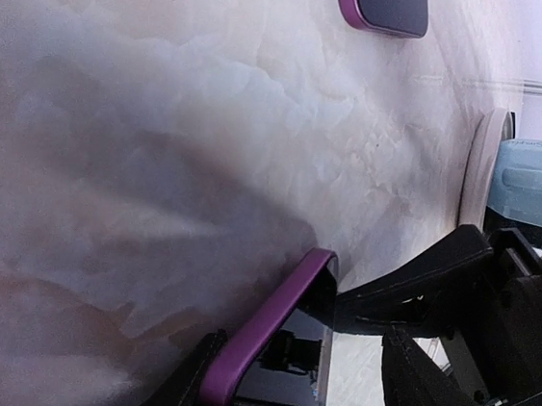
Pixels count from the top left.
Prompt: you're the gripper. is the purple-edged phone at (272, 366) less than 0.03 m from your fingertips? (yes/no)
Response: yes

